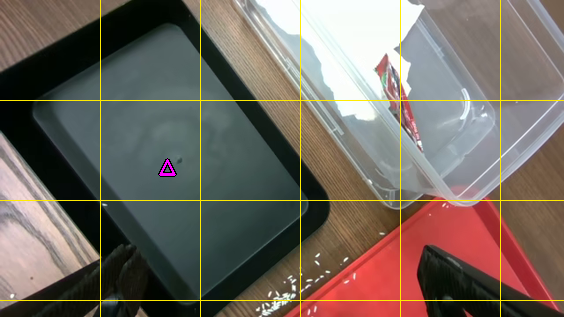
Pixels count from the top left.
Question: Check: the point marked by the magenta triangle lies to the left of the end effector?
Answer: yes

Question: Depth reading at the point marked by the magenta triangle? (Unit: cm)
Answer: 28.6

